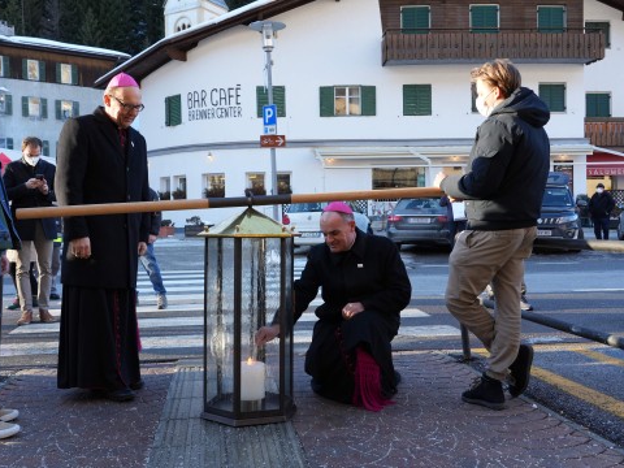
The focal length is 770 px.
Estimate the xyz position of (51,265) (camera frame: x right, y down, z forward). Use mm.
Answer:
(-3111, 380, 9119)

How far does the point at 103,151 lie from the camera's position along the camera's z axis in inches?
193

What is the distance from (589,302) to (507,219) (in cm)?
615

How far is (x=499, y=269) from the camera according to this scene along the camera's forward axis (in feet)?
15.3

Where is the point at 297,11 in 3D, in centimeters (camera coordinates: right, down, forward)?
(-68, -1013, 3499)

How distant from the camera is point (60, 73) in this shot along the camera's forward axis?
58747mm

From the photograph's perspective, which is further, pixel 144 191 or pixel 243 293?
pixel 144 191

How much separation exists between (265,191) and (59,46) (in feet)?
102

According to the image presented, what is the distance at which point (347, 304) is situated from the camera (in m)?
4.87

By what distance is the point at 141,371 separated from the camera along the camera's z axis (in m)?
5.82

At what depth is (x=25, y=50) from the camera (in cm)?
5664

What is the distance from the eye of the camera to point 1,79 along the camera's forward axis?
55.5 m

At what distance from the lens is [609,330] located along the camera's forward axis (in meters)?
7.79

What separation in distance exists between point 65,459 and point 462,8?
34.8 metres

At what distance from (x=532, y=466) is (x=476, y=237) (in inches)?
54.9

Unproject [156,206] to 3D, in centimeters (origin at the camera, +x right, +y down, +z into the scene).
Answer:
(-88, -16, 432)

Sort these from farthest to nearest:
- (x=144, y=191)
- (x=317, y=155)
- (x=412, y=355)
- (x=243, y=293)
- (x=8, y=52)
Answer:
(x=8, y=52)
(x=317, y=155)
(x=412, y=355)
(x=144, y=191)
(x=243, y=293)

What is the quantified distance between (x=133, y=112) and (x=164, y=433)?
2054mm

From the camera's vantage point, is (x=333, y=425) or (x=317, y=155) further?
(x=317, y=155)

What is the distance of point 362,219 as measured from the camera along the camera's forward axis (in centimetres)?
1450

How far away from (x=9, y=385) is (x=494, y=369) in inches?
130

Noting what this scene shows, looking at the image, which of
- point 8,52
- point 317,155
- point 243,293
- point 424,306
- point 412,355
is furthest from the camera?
point 8,52
